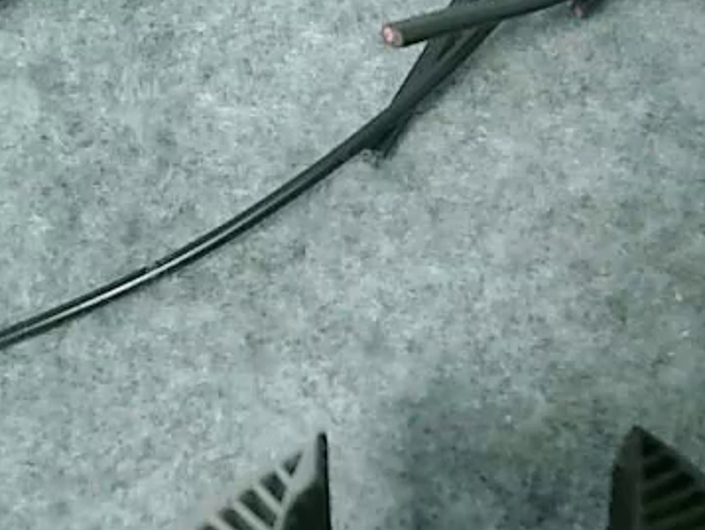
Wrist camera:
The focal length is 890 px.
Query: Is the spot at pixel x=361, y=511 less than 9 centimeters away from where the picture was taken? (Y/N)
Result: N
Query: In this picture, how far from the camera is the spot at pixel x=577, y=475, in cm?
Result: From where the picture was taken, the spot at pixel x=577, y=475 is about 12.3 centimeters away.
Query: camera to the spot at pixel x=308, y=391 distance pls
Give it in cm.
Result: The camera sees the spot at pixel x=308, y=391 at a depth of 13.4 centimeters.
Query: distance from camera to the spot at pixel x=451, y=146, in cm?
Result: The distance from the camera to the spot at pixel x=451, y=146 is 14.0 centimeters.
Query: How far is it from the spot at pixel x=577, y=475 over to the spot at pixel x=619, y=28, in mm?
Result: Between the spot at pixel x=577, y=475 and the spot at pixel x=619, y=28, the distance is 70 millimeters.
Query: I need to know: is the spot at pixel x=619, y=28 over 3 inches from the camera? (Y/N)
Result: Y
